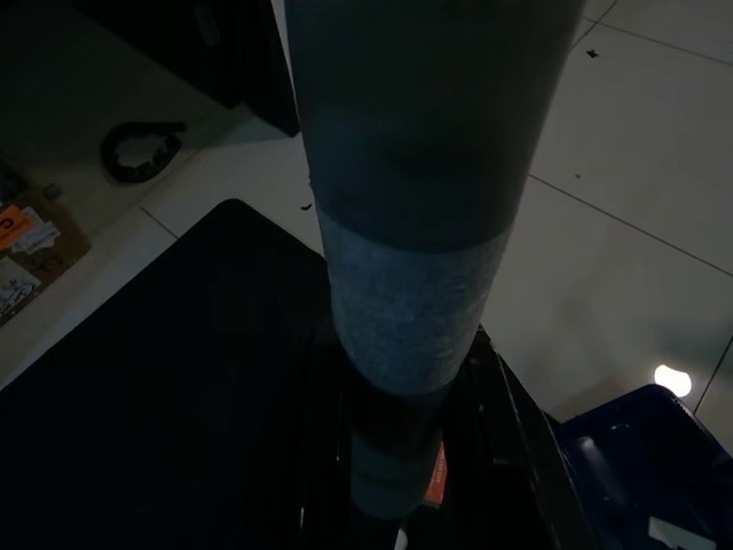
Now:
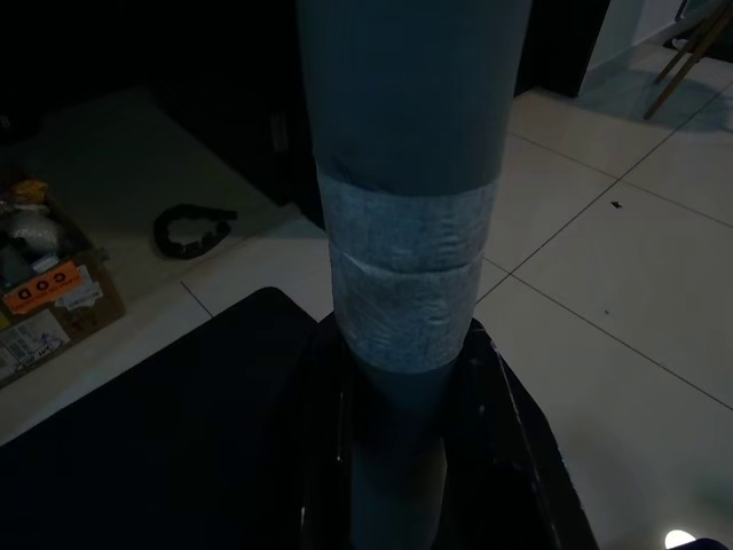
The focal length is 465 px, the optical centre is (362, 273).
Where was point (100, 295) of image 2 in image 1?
[57, 234]
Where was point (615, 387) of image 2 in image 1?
[588, 253]
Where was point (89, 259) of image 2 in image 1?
[34, 200]
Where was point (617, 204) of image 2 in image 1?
[593, 53]
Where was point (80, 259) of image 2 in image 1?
[23, 201]
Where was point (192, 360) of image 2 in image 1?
[165, 284]
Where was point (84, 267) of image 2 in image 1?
[30, 209]
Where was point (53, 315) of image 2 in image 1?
[14, 261]
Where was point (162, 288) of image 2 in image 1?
[122, 216]
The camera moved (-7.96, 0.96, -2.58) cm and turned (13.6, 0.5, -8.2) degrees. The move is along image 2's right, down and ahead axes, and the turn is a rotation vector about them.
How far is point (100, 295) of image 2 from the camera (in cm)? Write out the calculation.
Match in image 1: (57, 234)
Lens distortion: small
Without the rotation = (57, 234) rotated by (-13.6, -0.5, 8.2) degrees = (53, 301)
Parallax in x = 53 - 100 = -47 px
Pixels from centre = 53 - 362 = -309 px
Depth = (focal length * move right - pixels from centre * move ahead) / parallax = (465 * (-7.96) - (-309) * (-2.58)) / (-47) = (-3701.4 - 797.22) / (-47) = -4498.62 / (-47) = 95.7 cm
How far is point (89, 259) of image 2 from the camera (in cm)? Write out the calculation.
Match in image 1: (34, 200)
Lens distortion: small
Without the rotation = (34, 200) rotated by (-13.6, -0.5, 8.2) degrees = (40, 265)
Parallax in x = 40 - 89 = -49 px
Pixels from centre = 40 - 362 = -322 px
Depth = (focal length * move right - pixels from centre * move ahead) / parallax = (465 * (-7.96) - (-322) * (-2.58)) / (-49) = (-3701.4 - 830.76) / (-49) = -4532.16 / (-49) = 92.5 cm
